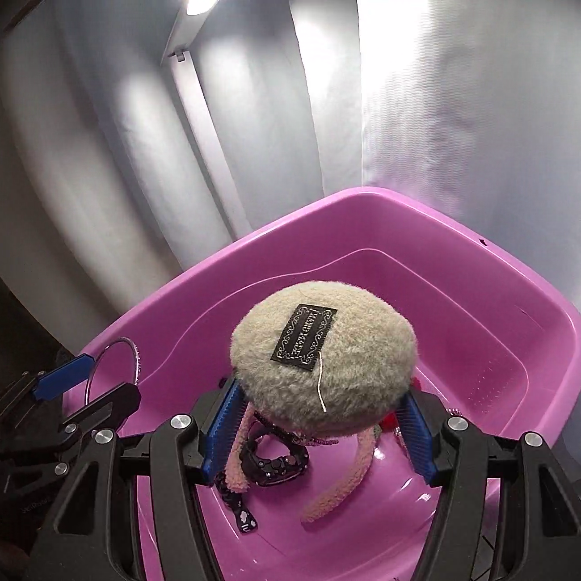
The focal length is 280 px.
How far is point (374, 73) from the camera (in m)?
0.15
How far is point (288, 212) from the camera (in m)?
0.45
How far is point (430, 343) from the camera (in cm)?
28.2
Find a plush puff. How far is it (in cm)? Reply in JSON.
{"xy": [368, 354], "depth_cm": 9.3}
